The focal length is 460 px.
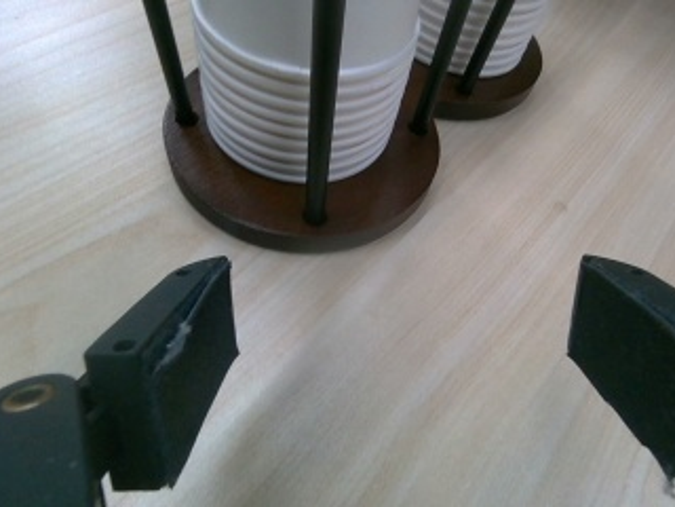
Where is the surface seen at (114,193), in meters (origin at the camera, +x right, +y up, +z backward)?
(-0.079, 0.021, -0.166)

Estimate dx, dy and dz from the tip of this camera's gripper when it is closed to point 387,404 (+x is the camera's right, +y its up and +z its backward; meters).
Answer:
(0.000, -0.038, -0.025)

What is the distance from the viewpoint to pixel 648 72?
0.861 ft

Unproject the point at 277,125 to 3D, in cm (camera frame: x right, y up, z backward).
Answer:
(-1.9, 4.0, -14.5)

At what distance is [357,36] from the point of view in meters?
0.123

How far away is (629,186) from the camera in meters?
0.206

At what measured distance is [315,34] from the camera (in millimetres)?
97

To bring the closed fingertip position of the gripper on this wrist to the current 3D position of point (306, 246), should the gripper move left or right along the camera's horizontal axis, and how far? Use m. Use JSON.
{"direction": "left", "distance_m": 0.025}

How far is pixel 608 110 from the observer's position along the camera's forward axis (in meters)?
0.236

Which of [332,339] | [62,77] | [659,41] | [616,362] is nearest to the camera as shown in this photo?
[616,362]

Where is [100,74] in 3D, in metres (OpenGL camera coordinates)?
(-0.100, 0.075, -0.197)

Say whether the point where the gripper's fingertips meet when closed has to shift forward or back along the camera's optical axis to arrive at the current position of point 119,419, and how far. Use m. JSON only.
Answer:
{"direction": "back", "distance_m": 0.047}

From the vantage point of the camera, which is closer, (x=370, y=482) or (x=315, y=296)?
(x=370, y=482)

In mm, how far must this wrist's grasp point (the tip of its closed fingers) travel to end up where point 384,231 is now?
57

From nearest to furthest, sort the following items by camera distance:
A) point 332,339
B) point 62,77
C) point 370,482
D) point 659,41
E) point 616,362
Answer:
point 616,362, point 370,482, point 332,339, point 62,77, point 659,41

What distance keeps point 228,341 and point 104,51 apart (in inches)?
6.82

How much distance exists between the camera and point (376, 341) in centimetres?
14.8

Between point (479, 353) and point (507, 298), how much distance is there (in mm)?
26

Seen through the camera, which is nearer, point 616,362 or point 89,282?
point 616,362

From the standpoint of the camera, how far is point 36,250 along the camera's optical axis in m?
0.151

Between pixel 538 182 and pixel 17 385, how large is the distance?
0.642 feet

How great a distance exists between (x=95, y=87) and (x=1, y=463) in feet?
0.589

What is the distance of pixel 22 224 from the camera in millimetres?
155

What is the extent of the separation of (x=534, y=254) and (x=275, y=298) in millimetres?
102

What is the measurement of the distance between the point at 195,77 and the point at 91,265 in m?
0.088

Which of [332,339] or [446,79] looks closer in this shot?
[332,339]

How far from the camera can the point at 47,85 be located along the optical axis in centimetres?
19.0
